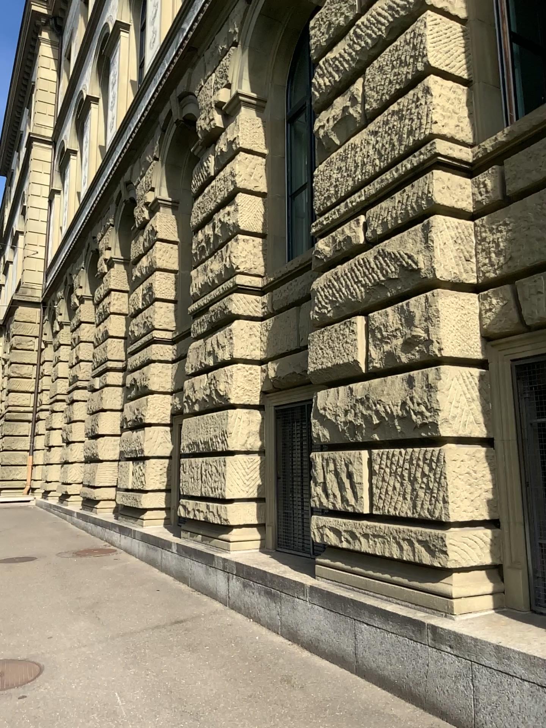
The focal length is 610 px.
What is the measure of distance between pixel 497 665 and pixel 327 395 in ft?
7.56

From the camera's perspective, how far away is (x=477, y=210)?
3.99 meters

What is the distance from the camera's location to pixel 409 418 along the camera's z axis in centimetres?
399

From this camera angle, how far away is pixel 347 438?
15.1 feet

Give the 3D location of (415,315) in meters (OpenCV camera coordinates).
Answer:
(0.97, -0.27, 4.10)

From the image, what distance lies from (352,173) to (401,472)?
2414 mm

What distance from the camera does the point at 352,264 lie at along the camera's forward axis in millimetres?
4754

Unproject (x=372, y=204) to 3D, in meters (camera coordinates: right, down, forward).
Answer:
(0.77, -1.16, 4.65)

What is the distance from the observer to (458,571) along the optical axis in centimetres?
363

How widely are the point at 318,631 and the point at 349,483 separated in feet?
3.58

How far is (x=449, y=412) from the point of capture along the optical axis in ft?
12.4

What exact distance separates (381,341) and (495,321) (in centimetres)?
80

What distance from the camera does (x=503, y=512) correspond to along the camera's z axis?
12.5 ft

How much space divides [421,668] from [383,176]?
11.0 feet

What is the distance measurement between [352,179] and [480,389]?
2.02 metres

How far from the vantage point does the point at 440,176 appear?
4.18 metres

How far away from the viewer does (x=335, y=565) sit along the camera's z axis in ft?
15.1

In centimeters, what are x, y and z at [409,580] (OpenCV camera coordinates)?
(89, 144, 390)
